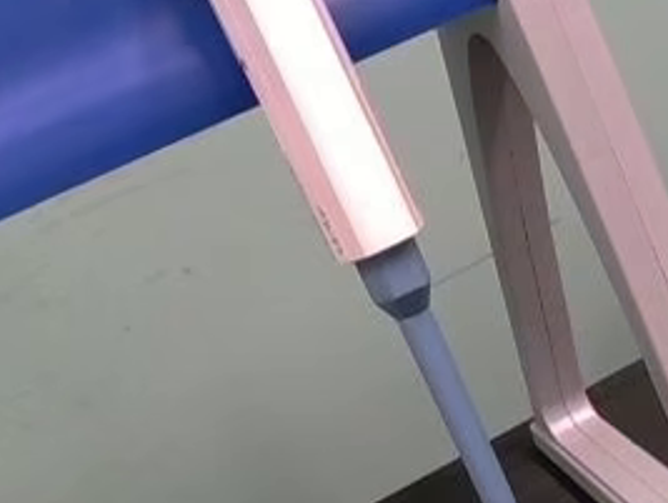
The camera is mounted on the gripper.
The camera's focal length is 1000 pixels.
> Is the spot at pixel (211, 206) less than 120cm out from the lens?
yes
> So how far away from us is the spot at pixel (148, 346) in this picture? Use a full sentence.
The spot at pixel (148, 346) has a depth from the camera of 67cm.
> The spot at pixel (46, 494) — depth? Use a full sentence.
The camera sees the spot at pixel (46, 494) at a depth of 67cm.
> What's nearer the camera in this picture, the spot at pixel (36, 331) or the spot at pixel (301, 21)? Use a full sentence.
In this photo, of the spot at pixel (36, 331) and the spot at pixel (301, 21), the one closer to the camera is the spot at pixel (301, 21).
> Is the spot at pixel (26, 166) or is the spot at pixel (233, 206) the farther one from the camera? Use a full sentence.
Between the spot at pixel (26, 166) and the spot at pixel (233, 206), the greater distance from the camera belongs to the spot at pixel (233, 206).
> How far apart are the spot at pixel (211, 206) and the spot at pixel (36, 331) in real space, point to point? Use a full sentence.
A string stretched from the spot at pixel (211, 206) to the spot at pixel (36, 331) would measure 14cm.
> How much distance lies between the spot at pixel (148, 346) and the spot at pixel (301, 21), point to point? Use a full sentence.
The real-world distance between the spot at pixel (148, 346) and the spot at pixel (301, 21) is approximately 47cm.
